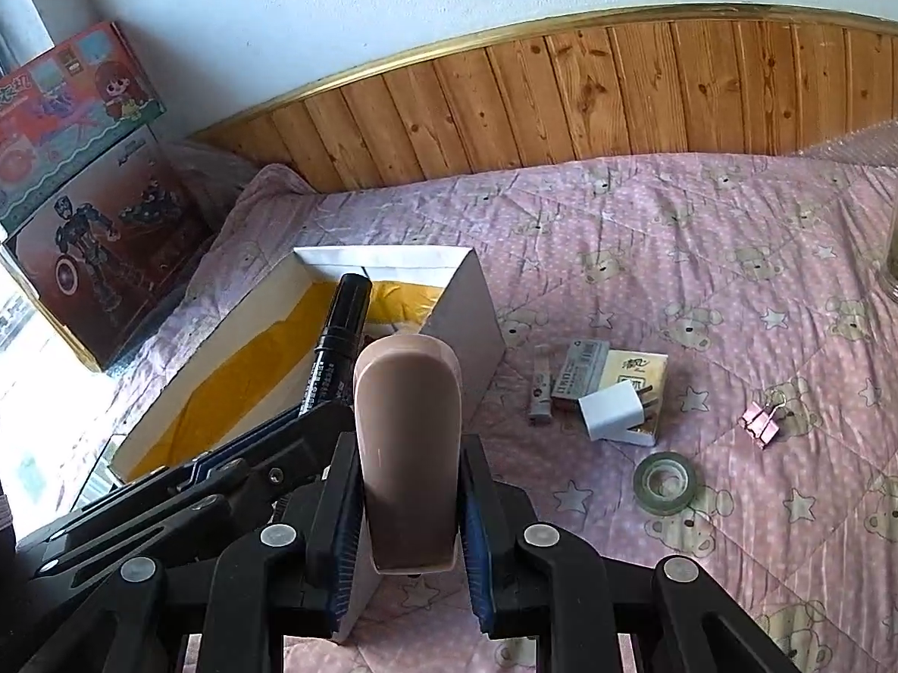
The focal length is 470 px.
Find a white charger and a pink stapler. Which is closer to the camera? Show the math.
White charger: at (613, 412), depth ≈ 30.1 cm
Pink stapler: at (405, 442), depth ≈ 9.8 cm
Comparison: 9.8 < 30.1
Closer to the camera: pink stapler
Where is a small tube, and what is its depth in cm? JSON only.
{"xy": [541, 393], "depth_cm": 38.0}
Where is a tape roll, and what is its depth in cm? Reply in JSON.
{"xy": [670, 480], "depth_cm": 28.6}
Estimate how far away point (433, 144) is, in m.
0.751
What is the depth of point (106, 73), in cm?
76.9
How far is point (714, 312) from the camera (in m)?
0.371
